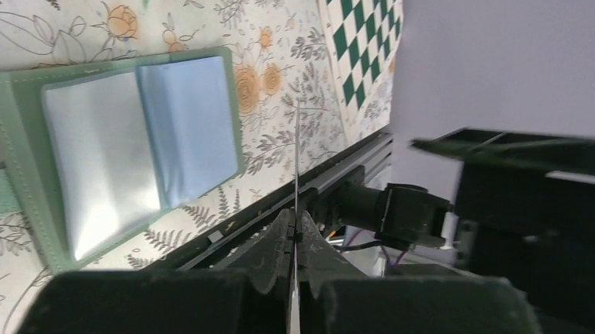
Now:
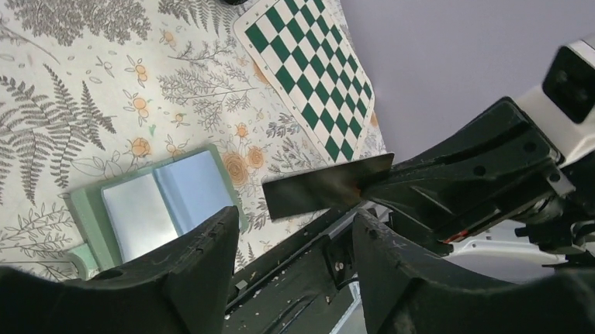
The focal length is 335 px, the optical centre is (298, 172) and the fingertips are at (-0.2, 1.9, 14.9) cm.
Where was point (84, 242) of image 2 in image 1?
[0, 166]
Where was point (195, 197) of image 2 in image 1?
[192, 124]
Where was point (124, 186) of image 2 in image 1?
[84, 88]
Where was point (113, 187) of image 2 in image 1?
[65, 88]
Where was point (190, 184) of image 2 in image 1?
[188, 102]
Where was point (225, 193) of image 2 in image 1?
[229, 123]
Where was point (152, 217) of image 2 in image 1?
[123, 144]
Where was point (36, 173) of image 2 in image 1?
out of view
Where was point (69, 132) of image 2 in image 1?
out of view
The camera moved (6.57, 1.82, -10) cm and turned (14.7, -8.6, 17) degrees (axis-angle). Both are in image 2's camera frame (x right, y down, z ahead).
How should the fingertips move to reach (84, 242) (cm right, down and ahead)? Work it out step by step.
In image 1: (0, 166)
Lens distortion: small
Corrected for the turn = (0, 166) rotated by (-14.7, 8.6, -17) degrees = (88, 325)
Parallax in y = 325 - 242 = 83 px
Pixels from centre = 325 - 172 = 153 px
Depth = (focal length * move down - pixels from centre * move ahead) / parallax = (335 * 1.82 - 153 * (-10)) / 83 = (609.7 - (-1530)) / 83 = 2139.7 / 83 = 25.8 cm
Right of the camera: about -16.7 cm
Down from the camera: about 5.4 cm
From the fingertips = (right, down, depth) - fingertips = (-16.7, 5.4, 25.8) - (-0.2, 1.9, 14.9) = (-16.5, 3.5, 10.9) cm
Between the fingers? no
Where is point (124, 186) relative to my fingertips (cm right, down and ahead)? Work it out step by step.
In image 1: (84, 88)
Lens distortion: small
Corrected for the turn = (84, 88) rotated by (-14.7, 8.6, -17) degrees = (148, 231)
Parallax in y = 231 - 186 = 45 px
Pixels from centre = 231 - 172 = 59 px
Depth = (focal length * move down - pixels from centre * move ahead) / parallax = (335 * 1.82 - 59 * (-10)) / 45 = (609.7 - (-590)) / 45 = 1199.7 / 45 = 26.7 cm
Right of the camera = (x - centre x) * depth / focal length = (124 - 298) * 26.7 / 335 = -13.9 cm
Down from the camera = (y - centre y) * depth / focal length = (186 - 172) * 26.7 / 335 = 1.1 cm
From the fingertips = (right, down, depth) - fingertips = (-13.9, 1.1, 26.7) - (-0.2, 1.9, 14.9) = (-13.7, -0.8, 11.8) cm
Between the fingers? no
